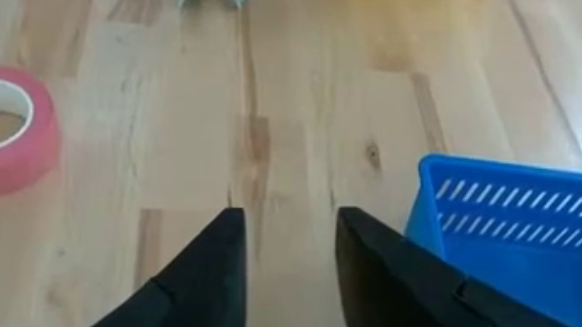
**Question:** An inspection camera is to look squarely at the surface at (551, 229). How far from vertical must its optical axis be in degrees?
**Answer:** 80 deg

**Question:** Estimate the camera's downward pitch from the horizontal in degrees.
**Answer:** 54 deg

